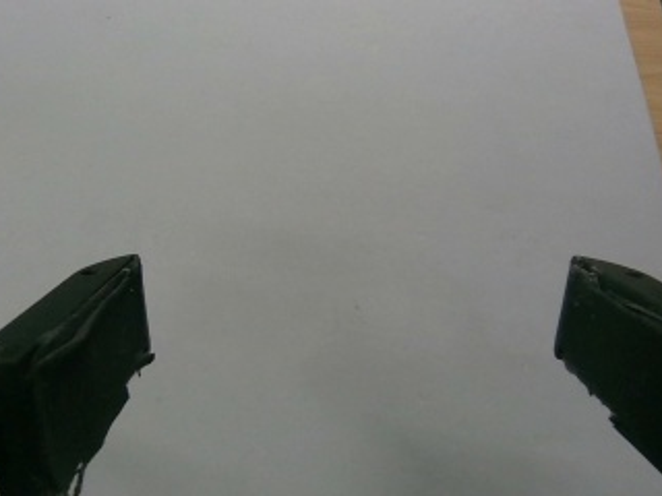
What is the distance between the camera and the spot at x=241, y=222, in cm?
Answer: approx. 19.4 centimetres
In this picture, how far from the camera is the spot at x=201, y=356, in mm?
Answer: approx. 155 millimetres
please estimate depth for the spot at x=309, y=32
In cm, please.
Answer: approx. 30.2 centimetres
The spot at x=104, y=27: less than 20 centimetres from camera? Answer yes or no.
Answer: no
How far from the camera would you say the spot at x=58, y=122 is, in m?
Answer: approx. 0.246 metres
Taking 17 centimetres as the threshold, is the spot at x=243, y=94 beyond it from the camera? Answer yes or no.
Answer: yes
